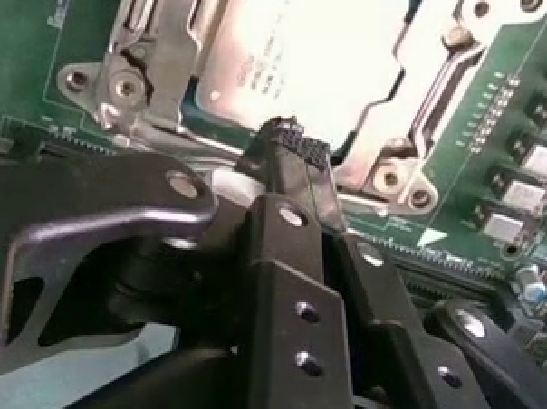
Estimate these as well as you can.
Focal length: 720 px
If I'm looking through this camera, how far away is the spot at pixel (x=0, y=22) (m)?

About 0.167 meters.

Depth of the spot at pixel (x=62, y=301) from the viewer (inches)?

About 4.2 inches.

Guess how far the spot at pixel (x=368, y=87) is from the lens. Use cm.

About 17.1 centimeters.

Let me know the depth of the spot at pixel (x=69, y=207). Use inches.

About 3.8 inches.

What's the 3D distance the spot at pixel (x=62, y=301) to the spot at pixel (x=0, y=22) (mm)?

About 90 millimeters.

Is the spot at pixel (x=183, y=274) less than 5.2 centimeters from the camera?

No.

